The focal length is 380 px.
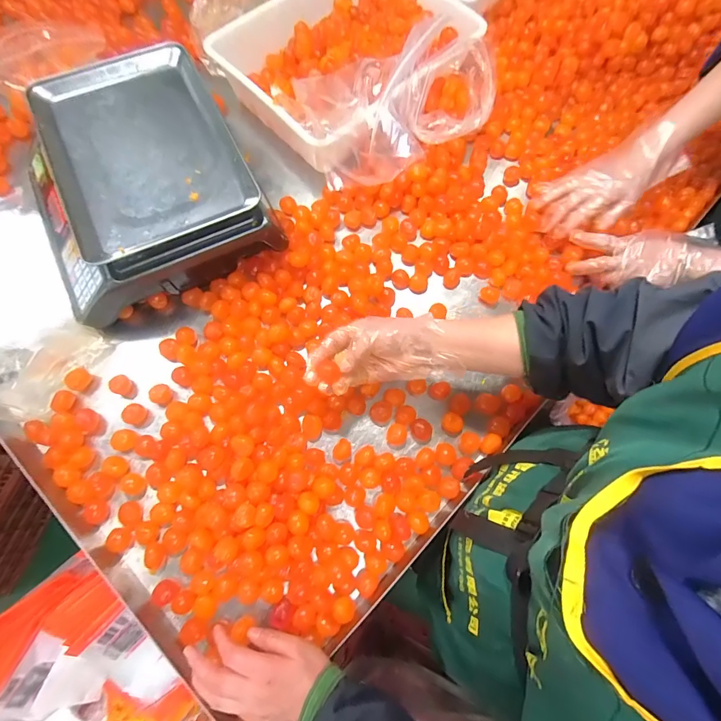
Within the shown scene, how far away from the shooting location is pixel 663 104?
72.8 centimetres

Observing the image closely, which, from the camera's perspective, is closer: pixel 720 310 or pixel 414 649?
pixel 720 310

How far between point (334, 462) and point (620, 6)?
1.015 meters

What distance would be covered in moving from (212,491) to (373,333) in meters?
0.304

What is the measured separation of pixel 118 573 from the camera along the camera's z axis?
475 mm

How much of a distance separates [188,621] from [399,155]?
0.725 metres

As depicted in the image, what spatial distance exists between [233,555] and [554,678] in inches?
14.30

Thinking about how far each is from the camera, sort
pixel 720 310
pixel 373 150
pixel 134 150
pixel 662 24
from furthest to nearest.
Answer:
pixel 662 24 → pixel 373 150 → pixel 134 150 → pixel 720 310

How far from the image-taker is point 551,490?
367 millimetres

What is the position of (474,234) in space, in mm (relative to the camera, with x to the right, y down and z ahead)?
(192, -211, 642)

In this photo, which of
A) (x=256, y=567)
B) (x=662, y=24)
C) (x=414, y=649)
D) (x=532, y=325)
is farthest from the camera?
(x=414, y=649)

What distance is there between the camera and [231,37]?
656 millimetres

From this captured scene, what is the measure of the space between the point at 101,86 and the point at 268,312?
0.396 metres

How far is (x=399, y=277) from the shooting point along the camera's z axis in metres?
0.620

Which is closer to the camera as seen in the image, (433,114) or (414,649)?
(433,114)

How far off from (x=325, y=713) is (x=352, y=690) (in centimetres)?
3.6

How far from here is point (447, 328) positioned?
44.3 centimetres

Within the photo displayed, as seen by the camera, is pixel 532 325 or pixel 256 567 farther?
pixel 256 567

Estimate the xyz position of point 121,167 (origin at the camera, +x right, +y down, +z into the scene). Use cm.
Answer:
(-32.4, -26.2, 51.9)

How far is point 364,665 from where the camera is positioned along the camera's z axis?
0.735 meters

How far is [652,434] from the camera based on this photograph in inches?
10.12

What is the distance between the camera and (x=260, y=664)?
0.393m

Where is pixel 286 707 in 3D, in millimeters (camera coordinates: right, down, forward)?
(-73, 344, 380)
